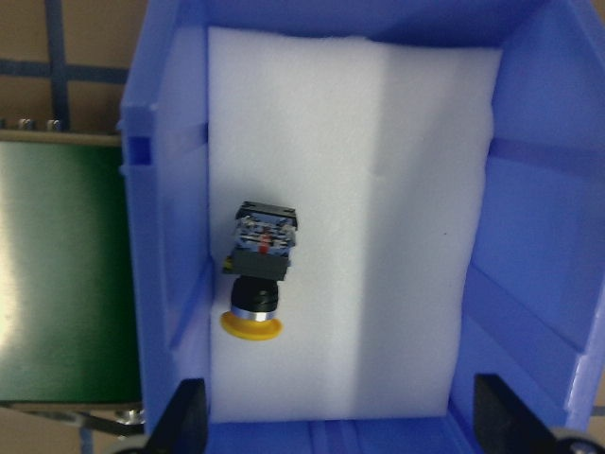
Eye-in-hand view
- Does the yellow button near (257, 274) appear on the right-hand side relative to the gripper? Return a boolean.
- false
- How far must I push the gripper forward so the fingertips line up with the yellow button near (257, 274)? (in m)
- Something like 0.10 meters.
